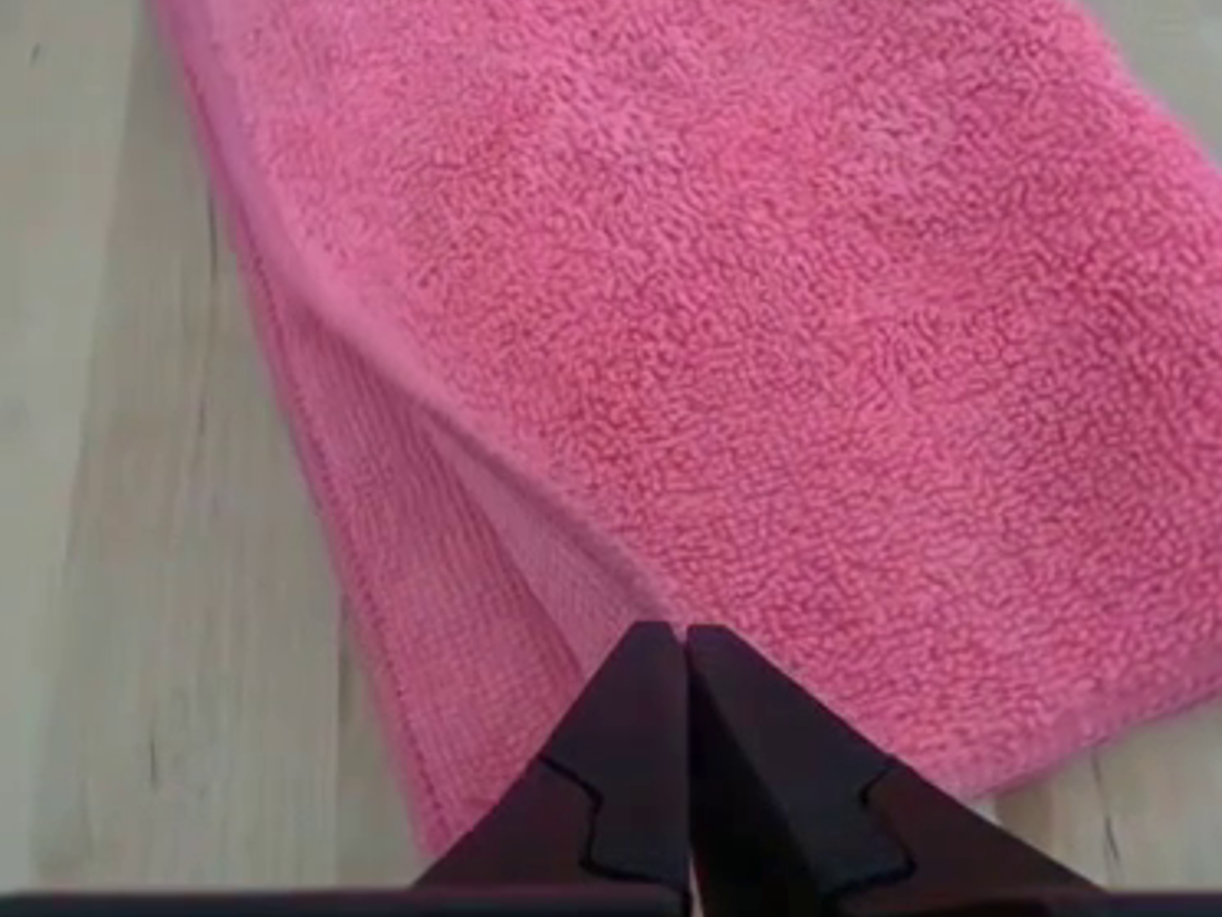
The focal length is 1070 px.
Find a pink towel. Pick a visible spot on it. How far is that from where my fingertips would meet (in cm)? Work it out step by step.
Where the fingertips would meet: pixel (701, 665), depth ≈ 10.9 cm
Pink towel: pixel (796, 333), depth ≈ 17.1 cm
Ahead = object depth − fingertip depth = 17.1 − 10.9 = 6.2 cm
Right of the fingertips ≈ 2.1 cm
Down from the fingertips ≈ -4.2 cm
Total distance = √(ahead² + right² + down²) = √(6.2² + 2.1² + (-4.2)²) = 7.8 cm
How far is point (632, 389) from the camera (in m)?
0.17
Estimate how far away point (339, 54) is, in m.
0.20
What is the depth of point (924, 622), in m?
0.15
